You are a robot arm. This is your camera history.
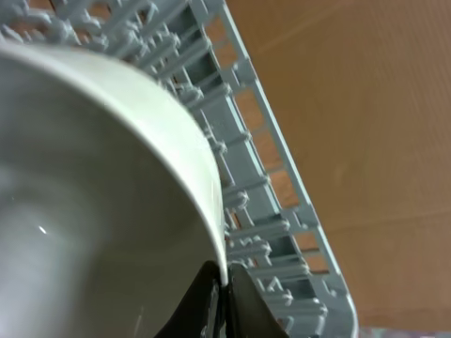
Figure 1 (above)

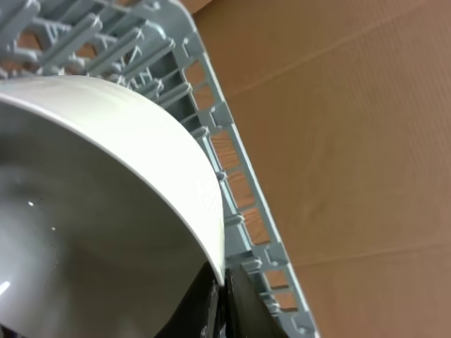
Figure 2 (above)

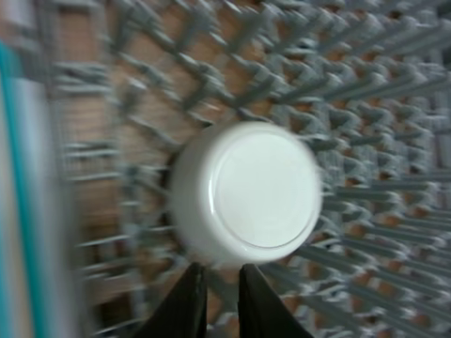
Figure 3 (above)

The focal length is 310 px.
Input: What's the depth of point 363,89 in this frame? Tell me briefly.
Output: Looks like 34.2 cm.
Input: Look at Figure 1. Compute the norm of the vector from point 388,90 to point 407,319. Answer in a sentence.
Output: I'd say 41.3 cm.
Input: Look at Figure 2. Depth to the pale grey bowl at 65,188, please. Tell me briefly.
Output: Maybe 15.7 cm.
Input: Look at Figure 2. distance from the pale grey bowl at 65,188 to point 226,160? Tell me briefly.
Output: About 23.9 cm.
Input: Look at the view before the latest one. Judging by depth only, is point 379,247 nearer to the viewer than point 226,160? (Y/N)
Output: N
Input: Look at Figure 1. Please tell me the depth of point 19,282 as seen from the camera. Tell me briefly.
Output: Somewhere near 14.5 cm.
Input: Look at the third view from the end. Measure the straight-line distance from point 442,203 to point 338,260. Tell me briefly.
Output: Straight line: 20.8 cm.
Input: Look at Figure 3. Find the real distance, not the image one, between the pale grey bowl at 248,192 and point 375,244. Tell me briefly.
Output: 22.2 cm or so.
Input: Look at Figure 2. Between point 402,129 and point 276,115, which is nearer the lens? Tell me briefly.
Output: Should be point 402,129.
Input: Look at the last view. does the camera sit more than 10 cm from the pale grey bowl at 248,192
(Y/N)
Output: Y
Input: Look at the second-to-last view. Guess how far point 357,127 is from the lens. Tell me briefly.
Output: Maybe 51.8 cm.
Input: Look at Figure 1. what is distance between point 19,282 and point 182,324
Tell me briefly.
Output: 12.8 cm
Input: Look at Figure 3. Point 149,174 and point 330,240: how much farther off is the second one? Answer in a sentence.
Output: Depth difference is 6.7 cm.
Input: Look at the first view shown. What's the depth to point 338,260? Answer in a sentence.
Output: It's roughly 59.6 cm from the lens.
